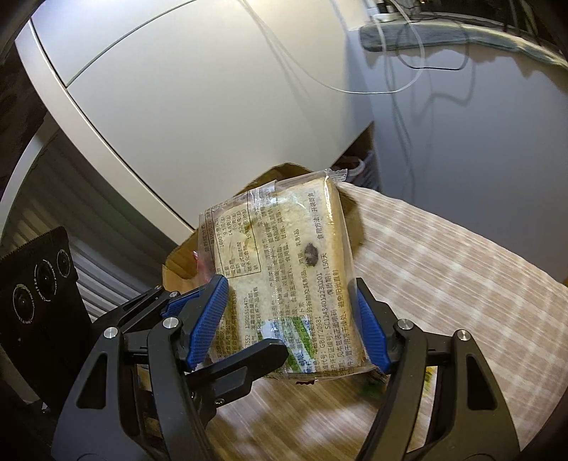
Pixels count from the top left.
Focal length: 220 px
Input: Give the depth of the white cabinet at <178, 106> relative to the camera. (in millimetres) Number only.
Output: 288
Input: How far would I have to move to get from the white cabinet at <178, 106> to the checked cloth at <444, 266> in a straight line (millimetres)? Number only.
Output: 434
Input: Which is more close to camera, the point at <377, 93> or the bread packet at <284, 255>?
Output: bread packet at <284, 255>
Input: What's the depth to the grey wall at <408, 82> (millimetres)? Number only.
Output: 429
